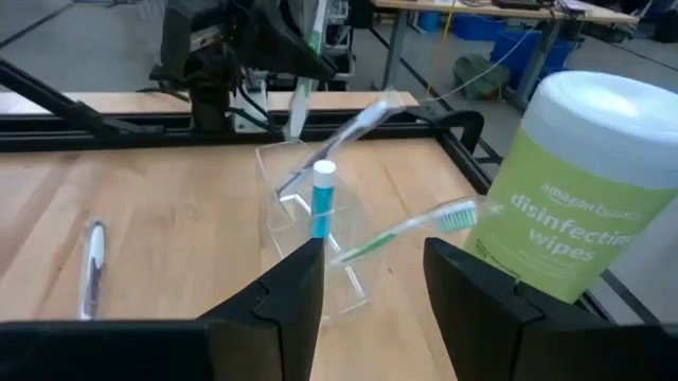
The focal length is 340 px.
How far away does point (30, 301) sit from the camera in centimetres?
29.9

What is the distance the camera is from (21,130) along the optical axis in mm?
473

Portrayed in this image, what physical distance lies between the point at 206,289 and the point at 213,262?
0.104 feet

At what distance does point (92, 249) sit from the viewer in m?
0.341

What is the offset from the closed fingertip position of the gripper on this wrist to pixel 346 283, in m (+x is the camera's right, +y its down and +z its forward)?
(-0.004, 0.073, 0.236)

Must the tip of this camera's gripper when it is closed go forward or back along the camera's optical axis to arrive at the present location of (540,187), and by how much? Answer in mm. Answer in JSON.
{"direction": "forward", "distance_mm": 122}

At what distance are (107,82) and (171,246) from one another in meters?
2.693

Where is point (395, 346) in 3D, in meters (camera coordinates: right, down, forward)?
(0.048, 0.135, 0.298)

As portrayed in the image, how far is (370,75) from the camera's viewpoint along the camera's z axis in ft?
9.604

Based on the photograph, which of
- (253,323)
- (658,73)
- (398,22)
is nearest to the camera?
(253,323)

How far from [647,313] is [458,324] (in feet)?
5.955

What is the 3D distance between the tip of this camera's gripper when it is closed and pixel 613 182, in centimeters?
17.9

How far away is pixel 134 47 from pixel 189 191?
3.287m

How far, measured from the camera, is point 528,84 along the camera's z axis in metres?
2.729

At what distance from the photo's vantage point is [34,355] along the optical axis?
0.116 feet

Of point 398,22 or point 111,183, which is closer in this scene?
point 111,183

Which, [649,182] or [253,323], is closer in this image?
[253,323]

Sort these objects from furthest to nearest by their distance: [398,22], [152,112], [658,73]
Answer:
1. [658,73]
2. [398,22]
3. [152,112]

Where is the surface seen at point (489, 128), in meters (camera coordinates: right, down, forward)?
(1.099, -0.467, 2.500)

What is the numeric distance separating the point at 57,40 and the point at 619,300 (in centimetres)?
432.2

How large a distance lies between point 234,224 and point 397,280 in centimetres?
19.3

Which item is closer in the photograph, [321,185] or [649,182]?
[649,182]

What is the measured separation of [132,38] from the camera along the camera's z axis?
313.4cm

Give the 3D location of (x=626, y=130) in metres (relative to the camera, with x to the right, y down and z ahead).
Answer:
(0.159, -0.034, 0.188)

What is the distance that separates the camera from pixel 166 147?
494 mm

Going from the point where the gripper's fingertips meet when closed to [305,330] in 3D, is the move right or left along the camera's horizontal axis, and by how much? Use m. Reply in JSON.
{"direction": "left", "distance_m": 0.018}

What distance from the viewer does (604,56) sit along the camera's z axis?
4.000 meters
